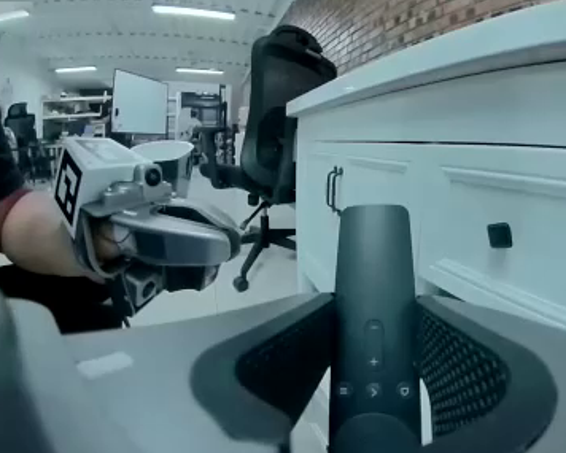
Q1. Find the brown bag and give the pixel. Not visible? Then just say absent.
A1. absent

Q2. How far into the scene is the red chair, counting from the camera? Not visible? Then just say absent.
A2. absent

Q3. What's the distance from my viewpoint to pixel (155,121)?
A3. 3.849 m

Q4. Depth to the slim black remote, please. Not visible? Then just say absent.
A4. 0.095 m

